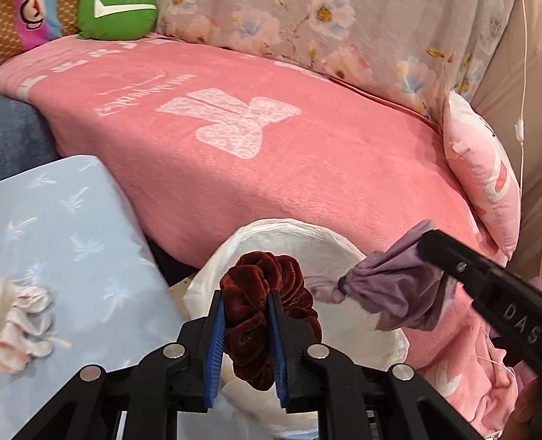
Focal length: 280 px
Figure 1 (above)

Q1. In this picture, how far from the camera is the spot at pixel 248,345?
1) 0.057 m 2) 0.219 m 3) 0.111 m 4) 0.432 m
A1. 3

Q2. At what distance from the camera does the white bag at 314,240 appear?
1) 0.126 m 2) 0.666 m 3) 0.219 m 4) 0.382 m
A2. 4

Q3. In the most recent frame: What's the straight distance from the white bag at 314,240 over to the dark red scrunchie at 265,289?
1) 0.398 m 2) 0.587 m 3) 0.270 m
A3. 3

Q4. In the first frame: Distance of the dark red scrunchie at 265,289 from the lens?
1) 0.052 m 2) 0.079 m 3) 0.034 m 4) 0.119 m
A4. 4

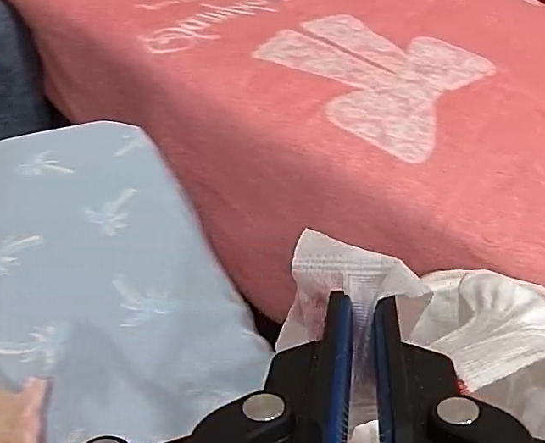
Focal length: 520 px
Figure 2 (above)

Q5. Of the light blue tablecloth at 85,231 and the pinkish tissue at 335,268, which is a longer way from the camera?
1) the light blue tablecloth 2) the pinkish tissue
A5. 1

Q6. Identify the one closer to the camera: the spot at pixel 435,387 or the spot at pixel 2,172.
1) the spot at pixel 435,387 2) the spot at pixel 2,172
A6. 1

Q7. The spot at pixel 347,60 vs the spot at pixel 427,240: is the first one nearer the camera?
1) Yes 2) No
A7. 2

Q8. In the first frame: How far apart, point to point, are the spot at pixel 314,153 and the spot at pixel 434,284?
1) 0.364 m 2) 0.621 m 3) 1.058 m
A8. 1

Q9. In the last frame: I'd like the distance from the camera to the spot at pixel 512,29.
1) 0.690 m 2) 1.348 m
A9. 1

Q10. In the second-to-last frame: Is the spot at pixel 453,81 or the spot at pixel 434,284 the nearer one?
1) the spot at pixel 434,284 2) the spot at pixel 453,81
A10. 1

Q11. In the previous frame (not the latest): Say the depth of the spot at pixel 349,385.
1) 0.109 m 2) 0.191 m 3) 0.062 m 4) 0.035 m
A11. 3

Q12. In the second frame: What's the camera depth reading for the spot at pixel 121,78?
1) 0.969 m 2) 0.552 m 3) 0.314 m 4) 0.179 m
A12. 2

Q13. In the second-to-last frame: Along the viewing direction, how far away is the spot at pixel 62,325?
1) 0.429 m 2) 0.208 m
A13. 2

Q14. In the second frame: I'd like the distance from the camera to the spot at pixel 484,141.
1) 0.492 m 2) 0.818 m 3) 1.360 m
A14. 1

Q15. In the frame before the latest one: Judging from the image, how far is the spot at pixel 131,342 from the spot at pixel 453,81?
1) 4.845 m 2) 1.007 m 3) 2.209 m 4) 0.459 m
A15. 2

